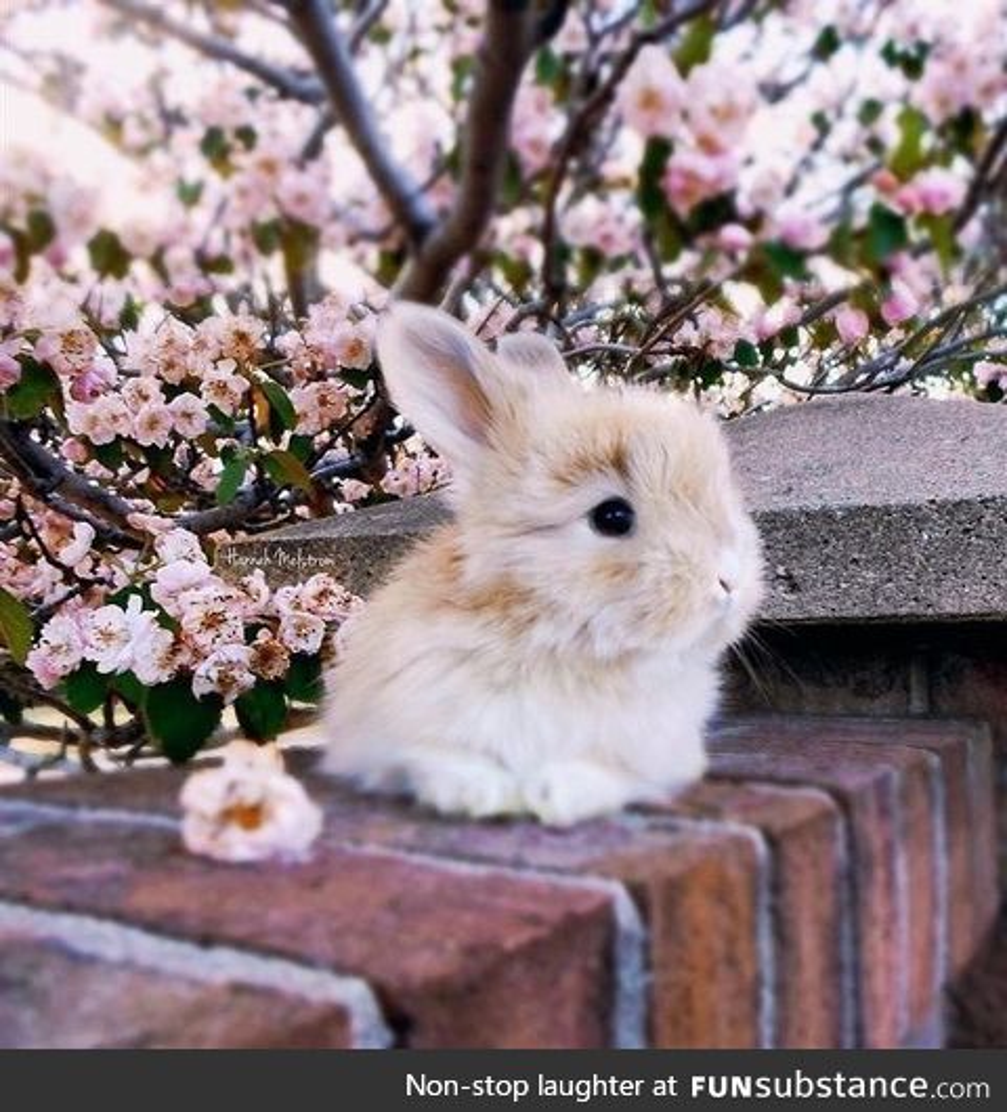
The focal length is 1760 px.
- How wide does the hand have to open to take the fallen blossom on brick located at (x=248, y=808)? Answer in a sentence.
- The width of the fallen blossom on brick located at (x=248, y=808) is 0.036 metres.
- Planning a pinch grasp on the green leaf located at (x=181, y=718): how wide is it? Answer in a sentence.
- The green leaf located at (x=181, y=718) is approximately 0.032 metres in width.
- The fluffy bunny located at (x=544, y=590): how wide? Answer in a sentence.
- The fluffy bunny located at (x=544, y=590) is approximately 0.109 metres in width.
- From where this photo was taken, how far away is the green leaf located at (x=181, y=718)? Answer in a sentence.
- From the lens, the green leaf located at (x=181, y=718) is about 0.718 metres away.
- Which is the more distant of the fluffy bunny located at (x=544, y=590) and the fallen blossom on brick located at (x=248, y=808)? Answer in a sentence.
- Comparing the fallen blossom on brick located at (x=248, y=808) and the fluffy bunny located at (x=544, y=590), the more distant object is the fluffy bunny.
